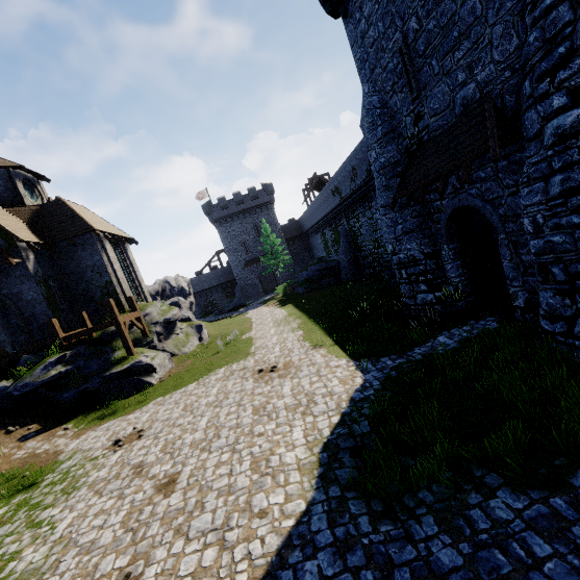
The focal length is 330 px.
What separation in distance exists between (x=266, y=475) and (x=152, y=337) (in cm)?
1678

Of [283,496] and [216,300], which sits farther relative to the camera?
[216,300]

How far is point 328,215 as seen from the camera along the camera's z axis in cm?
3885

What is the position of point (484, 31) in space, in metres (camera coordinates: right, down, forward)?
(4.78, -6.29, 8.25)

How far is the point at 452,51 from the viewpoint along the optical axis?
946 cm

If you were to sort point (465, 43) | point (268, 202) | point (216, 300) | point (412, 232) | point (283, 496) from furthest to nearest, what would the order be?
point (216, 300), point (268, 202), point (412, 232), point (465, 43), point (283, 496)

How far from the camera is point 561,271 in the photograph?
286 inches

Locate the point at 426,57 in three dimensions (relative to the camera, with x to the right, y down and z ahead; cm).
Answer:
(427, -720, 1056)

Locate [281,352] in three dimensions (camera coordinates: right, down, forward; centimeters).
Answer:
(-35, 292, 1528)

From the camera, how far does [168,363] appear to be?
19.8 metres

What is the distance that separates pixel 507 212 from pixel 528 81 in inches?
130

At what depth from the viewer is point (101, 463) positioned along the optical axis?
32.9ft

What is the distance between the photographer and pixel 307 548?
4.63m

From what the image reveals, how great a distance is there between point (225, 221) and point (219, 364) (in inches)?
1636

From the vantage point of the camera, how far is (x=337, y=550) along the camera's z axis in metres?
4.47

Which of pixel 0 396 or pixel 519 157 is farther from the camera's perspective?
pixel 0 396

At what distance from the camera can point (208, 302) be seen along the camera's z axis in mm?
59415

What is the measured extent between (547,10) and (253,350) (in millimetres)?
15736

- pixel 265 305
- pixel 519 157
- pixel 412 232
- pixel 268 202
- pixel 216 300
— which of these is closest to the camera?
pixel 519 157

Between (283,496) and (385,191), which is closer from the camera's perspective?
(283,496)

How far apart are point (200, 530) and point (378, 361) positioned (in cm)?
712

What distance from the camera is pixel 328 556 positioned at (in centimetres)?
441

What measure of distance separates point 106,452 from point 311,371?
7134 mm
